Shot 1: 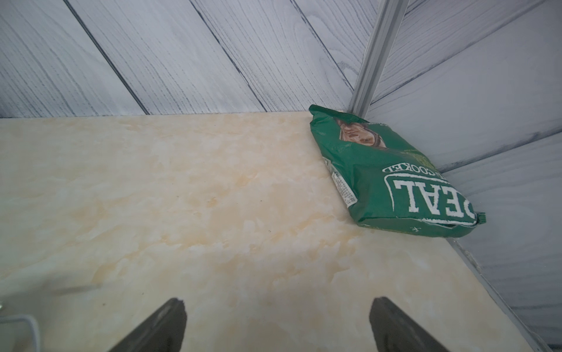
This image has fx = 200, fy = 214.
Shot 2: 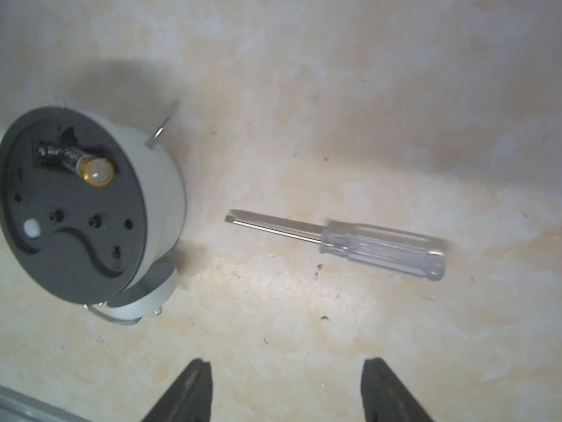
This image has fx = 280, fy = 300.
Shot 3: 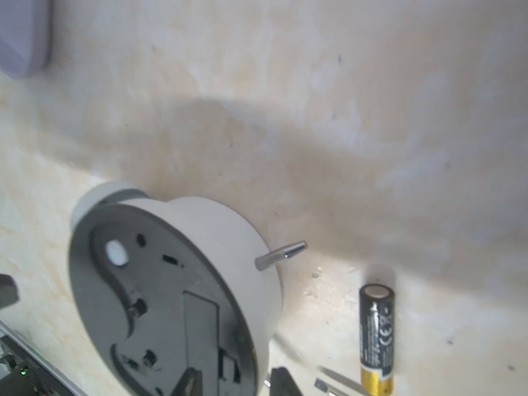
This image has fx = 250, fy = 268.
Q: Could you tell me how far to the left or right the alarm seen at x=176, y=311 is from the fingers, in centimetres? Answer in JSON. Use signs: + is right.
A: {"right_cm": -2.5}
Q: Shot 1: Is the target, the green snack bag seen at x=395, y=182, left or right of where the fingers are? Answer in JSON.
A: {"result": "right"}
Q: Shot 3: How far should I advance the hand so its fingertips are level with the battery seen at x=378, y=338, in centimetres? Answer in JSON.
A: {"result_cm": 1.7}
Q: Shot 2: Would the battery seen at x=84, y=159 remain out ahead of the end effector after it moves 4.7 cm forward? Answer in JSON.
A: {"result": true}
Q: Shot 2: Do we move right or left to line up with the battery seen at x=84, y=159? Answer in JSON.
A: {"result": "left"}
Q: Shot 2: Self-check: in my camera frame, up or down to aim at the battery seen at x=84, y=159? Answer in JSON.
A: {"result": "up"}
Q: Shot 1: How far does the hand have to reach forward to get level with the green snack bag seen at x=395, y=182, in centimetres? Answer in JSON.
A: {"result_cm": 12.3}
